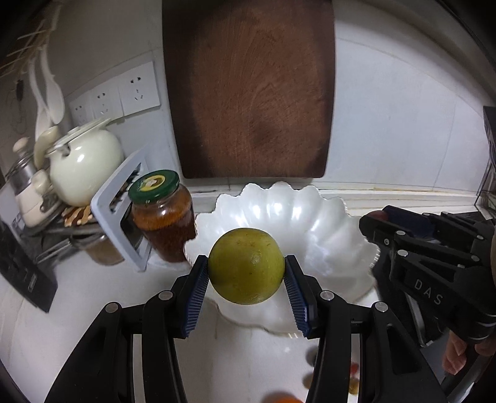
Which way, left or right, would the green round fruit @ (x=245, y=259) travel in the picture if someone kicked it straight away from the green-lidded jar? right
Which way, right or left, is the correct direction to pan the camera to centre the green-lidded jar? left
Would it be a mistake to say the green round fruit @ (x=245, y=259) is farther from the camera than the green-lidded jar? yes
Moving at the same steady speed straight from the camera, which could the gripper reach first, the green-lidded jar or the green round fruit @ (x=245, y=259)? the green round fruit
